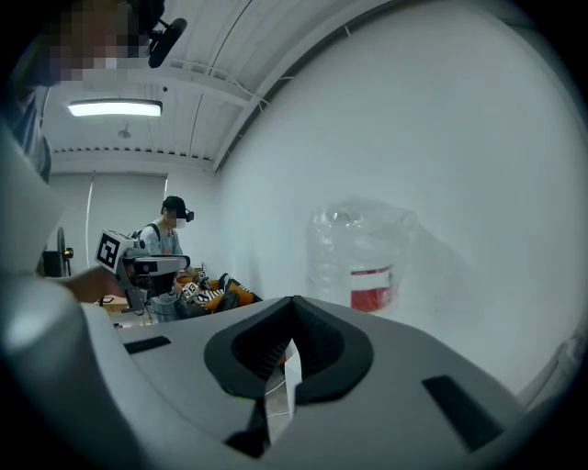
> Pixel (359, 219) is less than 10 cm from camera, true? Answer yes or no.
no
